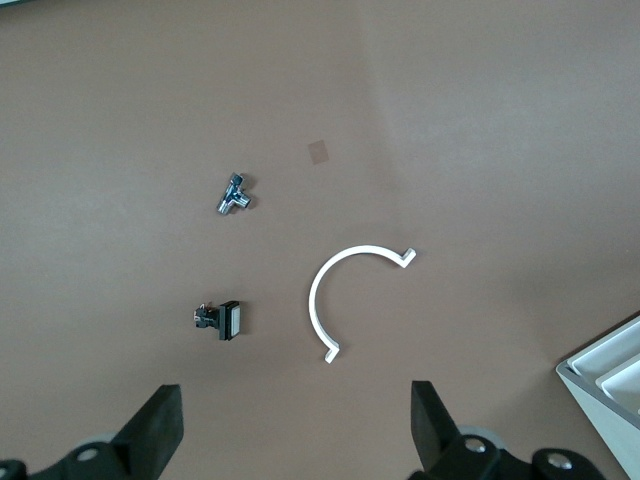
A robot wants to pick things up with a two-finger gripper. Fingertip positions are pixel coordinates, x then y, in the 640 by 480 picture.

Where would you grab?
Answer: [[315, 262], [332, 275]]

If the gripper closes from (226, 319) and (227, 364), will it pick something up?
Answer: No

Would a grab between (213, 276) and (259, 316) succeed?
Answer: No

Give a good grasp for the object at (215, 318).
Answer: [[217, 340], [218, 295]]

